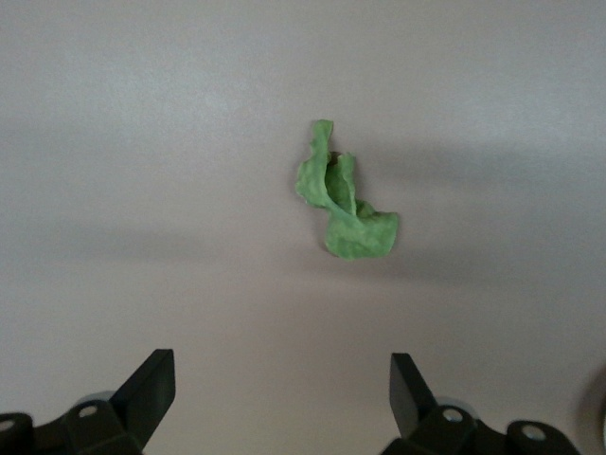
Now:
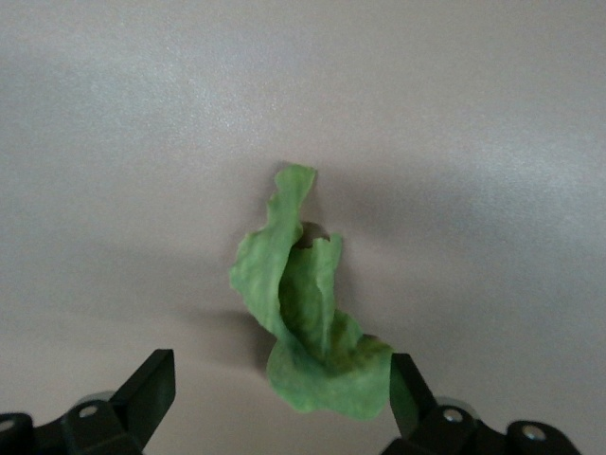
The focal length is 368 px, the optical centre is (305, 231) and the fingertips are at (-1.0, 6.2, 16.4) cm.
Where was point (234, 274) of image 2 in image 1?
[298, 185]
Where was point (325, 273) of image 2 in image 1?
[347, 172]
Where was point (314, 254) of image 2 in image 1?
[339, 164]
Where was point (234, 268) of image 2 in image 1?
[298, 182]
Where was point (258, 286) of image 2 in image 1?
[314, 184]
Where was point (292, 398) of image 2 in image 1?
[341, 251]
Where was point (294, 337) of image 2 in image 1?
[337, 205]
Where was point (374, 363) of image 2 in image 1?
[382, 219]
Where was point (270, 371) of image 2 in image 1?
[327, 236]
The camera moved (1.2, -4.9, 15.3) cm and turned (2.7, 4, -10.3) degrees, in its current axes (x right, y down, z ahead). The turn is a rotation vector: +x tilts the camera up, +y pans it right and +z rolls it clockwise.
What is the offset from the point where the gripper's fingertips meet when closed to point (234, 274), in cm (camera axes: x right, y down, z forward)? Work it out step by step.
Same point in image 1: (298, 185)
Lens distortion: small
With the camera's turn undone = (298, 185) rotated by (-2.7, -4, 10.3) degrees = (279, 200)
Shift in y = 200 - 274 = -74 px
Pixels from centre = 200 - 231 = -31 px
Depth = (focal length * move down - pixels from centre * move ahead) / shift = (368 * (-4.9) - (-31) * 15.3) / (-74) = (-1803.2 - (-474.3)) / (-74) = -1328.9 / (-74) = 18.0 cm
Right of the camera = (x - centre x) * depth / focal length = (234 - 305) * 18.0 / 368 = -3.5 cm
Down from the camera = (y - centre y) * depth / focal length = (274 - 231) * 18.0 / 368 = 2.1 cm
Offset = (right, down, depth) - fingertips = (-3.5, 2.1, 18.0) - (-1.0, 6.2, 16.4) = (-2.5, -4.1, 1.6) cm
Would the fingertips close on that exact spot? no
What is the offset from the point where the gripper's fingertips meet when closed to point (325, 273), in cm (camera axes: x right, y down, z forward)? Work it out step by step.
Same point in image 1: (347, 172)
Lens distortion: small
With the camera's turn undone = (347, 172) rotated by (-2.7, -4, 10.3) degrees = (329, 196)
Shift in y = 196 - 273 = -77 px
Pixels from centre = 196 - 231 = -35 px
Depth = (focal length * move down - pixels from centre * move ahead) / shift = (368 * (-4.9) - (-35) * 15.3) / (-77) = (-1803.2 - (-535.5)) / (-77) = -1267.7 / (-77) = 16.5 cm
Right of the camera = (x - centre x) * depth / focal length = (325 - 305) * 16.5 / 368 = 0.9 cm
Down from the camera = (y - centre y) * depth / focal length = (273 - 231) * 16.5 / 368 = 1.9 cm
Offset = (right, down, depth) - fingertips = (0.9, 1.9, 16.5) - (-1.0, 6.2, 16.4) = (1.9, -4.3, 0.1) cm
Would the fingertips close on that exact spot? no
